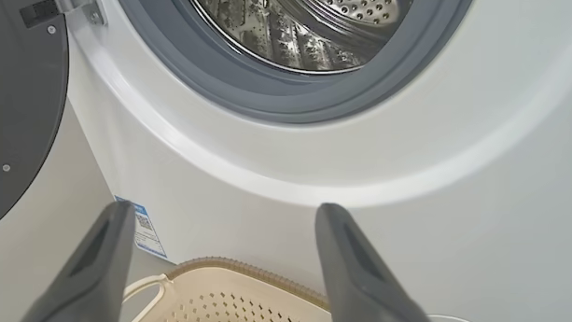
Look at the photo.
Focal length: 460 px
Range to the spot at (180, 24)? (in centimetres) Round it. 47 cm
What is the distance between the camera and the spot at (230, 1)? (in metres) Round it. 0.64 m
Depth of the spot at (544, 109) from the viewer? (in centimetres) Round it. 30 cm
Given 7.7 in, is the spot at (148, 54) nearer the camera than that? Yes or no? no
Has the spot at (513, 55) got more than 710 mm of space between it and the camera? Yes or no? no
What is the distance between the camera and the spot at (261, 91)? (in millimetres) 435 mm
